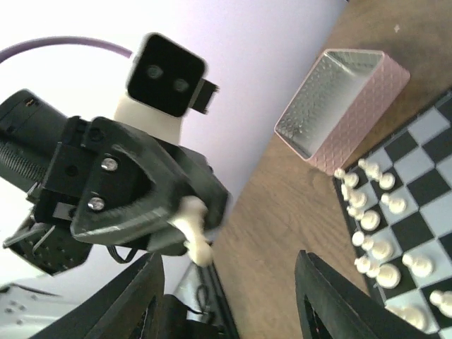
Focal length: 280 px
- Compute the distance along the gripper's forward axis from the finger tips to the board near [417, 153]. [mm]
- 192 mm.
- distance left right from fingers to the board near [417, 153]? [mm]
- Right: 194 mm.
- Forward distance along the gripper's axis, fingertips to the small cream pawn near [421, 265]? [mm]
- 104 mm.
- I'm aiming for the small cream pawn near [421, 265]: left or right from here?
- Right.
